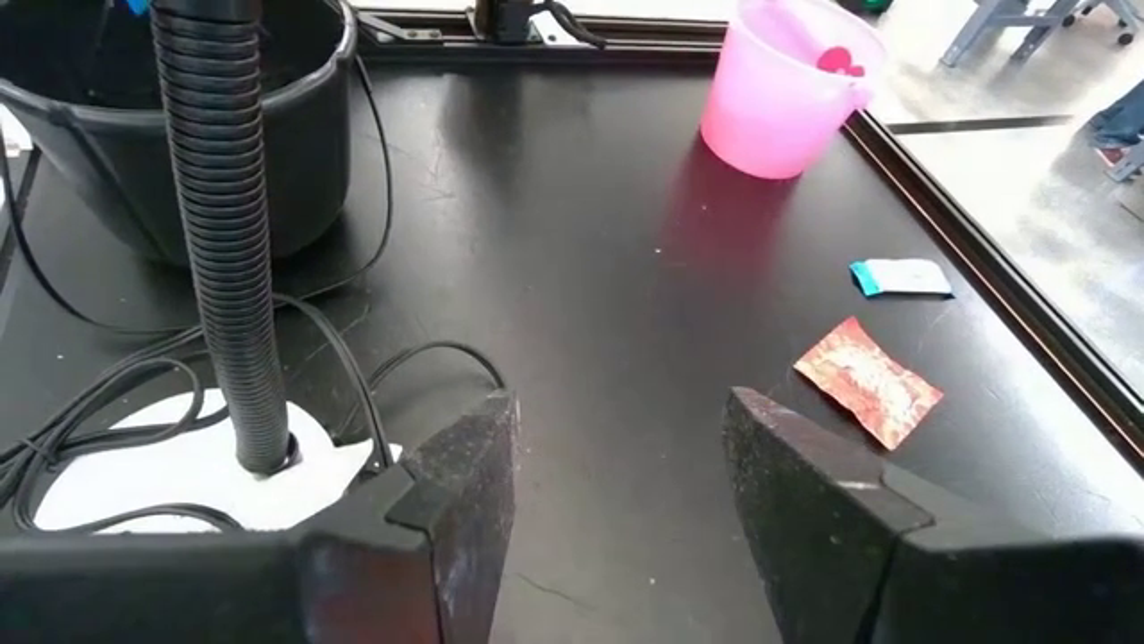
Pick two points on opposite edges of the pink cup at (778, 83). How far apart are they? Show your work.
Real size ≈ 11.9 cm
Opposite edges: (720, 58), (849, 114)
Size in pixels = √((849 − 720)² + (114 − 58)²) = 141 px
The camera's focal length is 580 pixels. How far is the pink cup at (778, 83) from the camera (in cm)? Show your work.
Distance from the camera = focal length × real size ÷ size in pixels = 580 × 11.9 ÷ 141 = 49.0 cm
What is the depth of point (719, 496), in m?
0.343
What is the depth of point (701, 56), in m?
0.652
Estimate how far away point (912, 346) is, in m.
0.451
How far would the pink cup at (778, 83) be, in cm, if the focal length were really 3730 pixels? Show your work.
Distance from the camera = focal length × real size ÷ size in pixels = 3730 × 11.9 ÷ 141 = 314.8 cm
